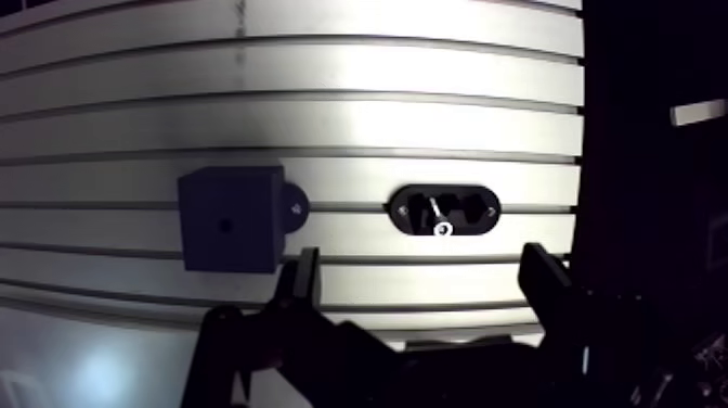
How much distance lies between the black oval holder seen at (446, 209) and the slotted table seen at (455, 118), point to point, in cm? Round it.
~8 cm
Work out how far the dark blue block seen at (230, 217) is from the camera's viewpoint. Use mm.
The camera is 303 mm from the dark blue block seen at (230, 217).
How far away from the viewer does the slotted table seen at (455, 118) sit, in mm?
Depth: 357 mm.
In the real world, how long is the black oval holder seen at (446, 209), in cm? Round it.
Around 11 cm, longest side.
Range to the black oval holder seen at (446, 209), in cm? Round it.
That's 34 cm.
